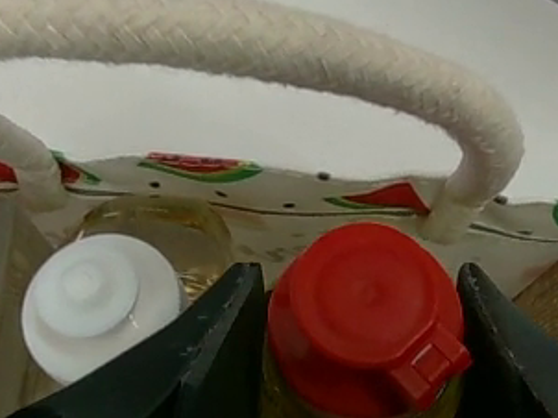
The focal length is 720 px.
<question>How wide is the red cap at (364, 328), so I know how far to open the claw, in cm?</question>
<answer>3.1</answer>
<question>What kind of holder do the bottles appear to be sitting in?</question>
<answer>A fabric-lined basket or bag with a rope handle</answer>
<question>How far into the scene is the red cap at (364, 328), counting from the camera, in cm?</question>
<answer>10.9</answer>
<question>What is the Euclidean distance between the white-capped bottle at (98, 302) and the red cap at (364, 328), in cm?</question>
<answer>5.3</answer>
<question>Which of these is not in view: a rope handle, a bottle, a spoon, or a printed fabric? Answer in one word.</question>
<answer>Spoon</answer>
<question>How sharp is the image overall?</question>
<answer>The image is somewhat soft and low in resolution, but the main objects are still clear.</answer>
